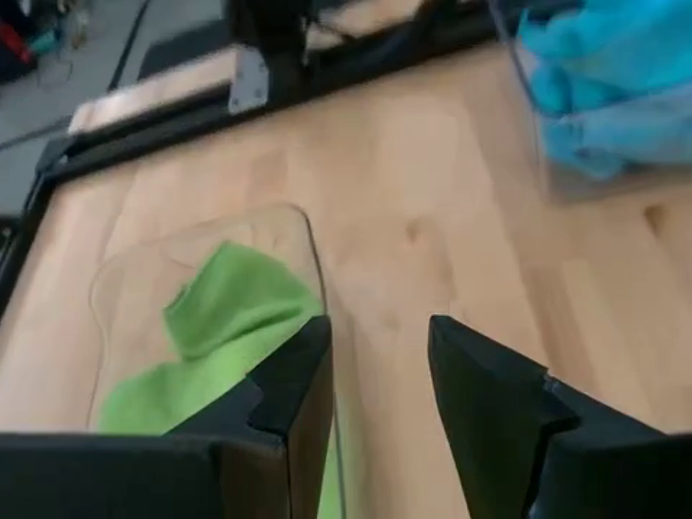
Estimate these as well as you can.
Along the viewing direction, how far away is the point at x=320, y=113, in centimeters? Approx. 53.2 cm.
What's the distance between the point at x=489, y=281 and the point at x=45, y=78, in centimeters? Approx. 384.5 cm.
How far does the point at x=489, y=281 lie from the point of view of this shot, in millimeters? Approx. 354 mm.
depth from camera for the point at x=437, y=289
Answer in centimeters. Approx. 36.5 cm.
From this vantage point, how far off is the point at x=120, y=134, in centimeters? Approx. 63.0 cm.
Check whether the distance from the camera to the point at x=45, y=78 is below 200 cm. No.
